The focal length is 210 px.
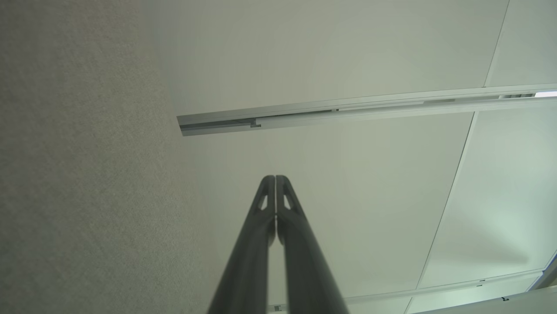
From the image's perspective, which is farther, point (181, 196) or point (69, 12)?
point (181, 196)

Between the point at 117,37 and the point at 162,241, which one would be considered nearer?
the point at 117,37

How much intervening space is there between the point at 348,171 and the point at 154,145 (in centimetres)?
48.8

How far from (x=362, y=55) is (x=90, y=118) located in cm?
51.4

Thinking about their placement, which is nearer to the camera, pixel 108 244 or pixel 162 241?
pixel 108 244

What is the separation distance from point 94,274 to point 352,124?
1.820 feet

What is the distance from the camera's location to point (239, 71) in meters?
0.502

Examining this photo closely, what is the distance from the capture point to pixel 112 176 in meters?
0.189

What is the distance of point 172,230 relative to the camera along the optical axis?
11.31 inches

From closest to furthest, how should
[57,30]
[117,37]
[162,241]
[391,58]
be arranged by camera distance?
[57,30], [117,37], [162,241], [391,58]

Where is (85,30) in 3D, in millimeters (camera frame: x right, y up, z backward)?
(-164, 113, -171)

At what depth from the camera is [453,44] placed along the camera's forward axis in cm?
47.5

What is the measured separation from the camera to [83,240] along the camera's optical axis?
0.153 meters

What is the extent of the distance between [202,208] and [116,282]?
240mm

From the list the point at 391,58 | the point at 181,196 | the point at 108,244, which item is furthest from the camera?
the point at 391,58

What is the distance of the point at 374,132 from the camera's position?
0.563 meters

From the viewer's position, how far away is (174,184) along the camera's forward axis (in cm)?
31.1

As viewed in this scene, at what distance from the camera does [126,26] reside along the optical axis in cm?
23.1

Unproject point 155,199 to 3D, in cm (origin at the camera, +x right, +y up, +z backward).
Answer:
(-15.0, -4.2, -25.6)

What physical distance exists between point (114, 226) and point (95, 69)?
13.8cm

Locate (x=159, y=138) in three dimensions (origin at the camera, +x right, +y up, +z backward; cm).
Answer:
(-16.0, 3.6, -28.4)

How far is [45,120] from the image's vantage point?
0.436 ft

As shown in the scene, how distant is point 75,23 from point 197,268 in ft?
1.170
